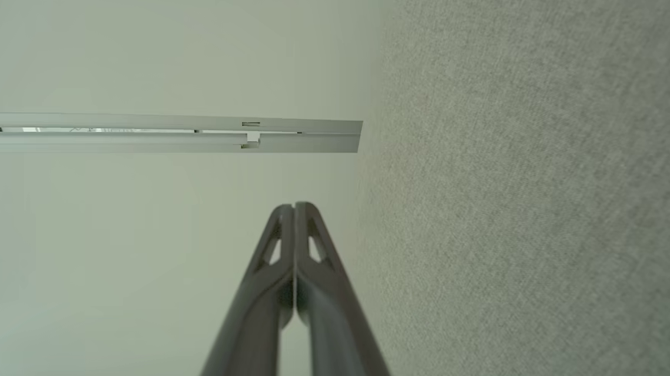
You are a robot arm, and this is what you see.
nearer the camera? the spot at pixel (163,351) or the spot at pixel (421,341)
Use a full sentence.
Of the spot at pixel (163,351) and the spot at pixel (421,341), the shallower in depth is the spot at pixel (421,341).
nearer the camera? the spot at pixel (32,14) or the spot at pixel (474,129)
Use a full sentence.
Of the spot at pixel (32,14) and the spot at pixel (474,129), the shallower in depth is the spot at pixel (474,129).
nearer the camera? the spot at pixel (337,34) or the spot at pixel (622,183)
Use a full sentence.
Of the spot at pixel (337,34) and the spot at pixel (622,183), the shallower in depth is the spot at pixel (622,183).
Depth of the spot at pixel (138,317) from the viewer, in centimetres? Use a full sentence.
From the lens, the spot at pixel (138,317) is about 92.8 centimetres away.
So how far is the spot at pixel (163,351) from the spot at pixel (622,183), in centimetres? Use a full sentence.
Taking depth into account, the spot at pixel (163,351) and the spot at pixel (622,183) are 114.3 centimetres apart.
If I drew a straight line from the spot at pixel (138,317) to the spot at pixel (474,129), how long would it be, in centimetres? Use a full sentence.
The Euclidean distance from the spot at pixel (138,317) to the spot at pixel (474,129) measures 99.0 centimetres.
